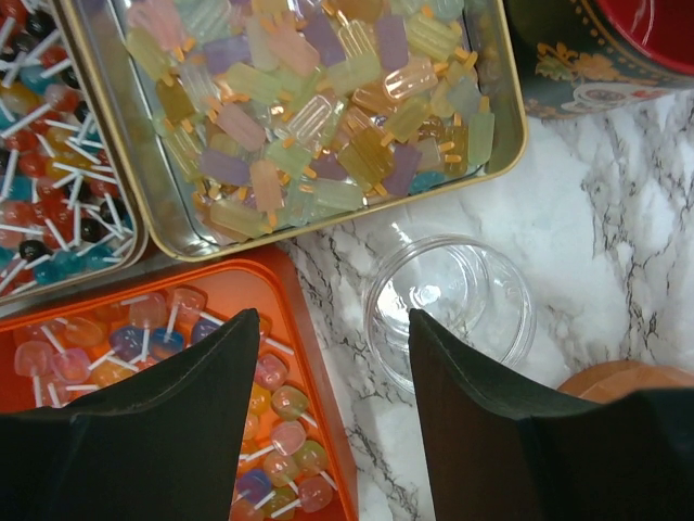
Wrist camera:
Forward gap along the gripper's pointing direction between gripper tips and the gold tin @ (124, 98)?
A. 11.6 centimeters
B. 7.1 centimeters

A

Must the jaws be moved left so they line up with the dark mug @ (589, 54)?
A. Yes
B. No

B

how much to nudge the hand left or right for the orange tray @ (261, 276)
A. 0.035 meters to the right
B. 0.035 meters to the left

B

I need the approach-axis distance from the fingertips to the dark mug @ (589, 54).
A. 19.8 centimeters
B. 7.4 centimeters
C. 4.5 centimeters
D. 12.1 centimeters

B

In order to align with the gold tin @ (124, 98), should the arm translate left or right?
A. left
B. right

A

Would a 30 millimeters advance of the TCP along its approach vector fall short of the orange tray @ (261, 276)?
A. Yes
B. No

A

